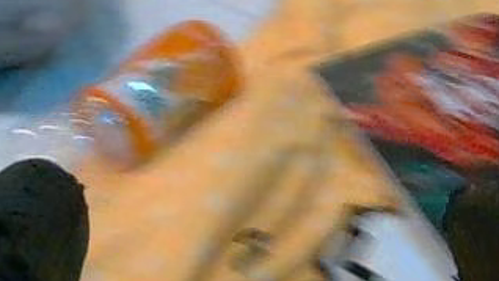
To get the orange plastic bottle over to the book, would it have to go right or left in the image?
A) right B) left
A)
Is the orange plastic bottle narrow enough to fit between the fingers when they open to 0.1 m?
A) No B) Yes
B)
